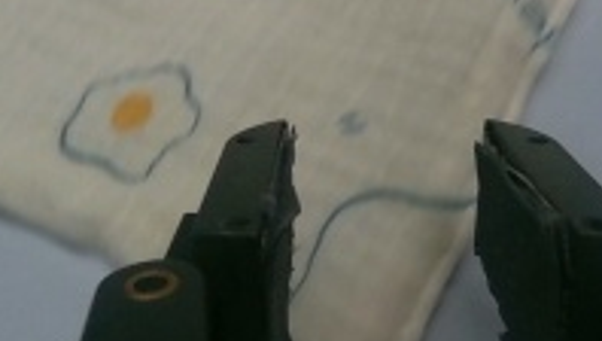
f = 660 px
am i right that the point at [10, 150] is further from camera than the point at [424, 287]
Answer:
Yes.
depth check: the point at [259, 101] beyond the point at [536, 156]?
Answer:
Yes.
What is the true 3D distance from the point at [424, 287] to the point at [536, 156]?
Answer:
In the real scene, the point at [424, 287] and the point at [536, 156] are separated by 43 mm, point to point.
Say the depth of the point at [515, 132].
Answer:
The distance from the camera to the point at [515, 132] is 95 mm.
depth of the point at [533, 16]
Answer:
In camera coordinates, the point at [533, 16] has a depth of 146 mm.
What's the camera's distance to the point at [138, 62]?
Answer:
The point at [138, 62] appears at a camera distance of 156 mm.
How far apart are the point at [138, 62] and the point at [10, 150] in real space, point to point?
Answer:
The point at [10, 150] lies at a distance from the point at [138, 62] of about 34 mm.
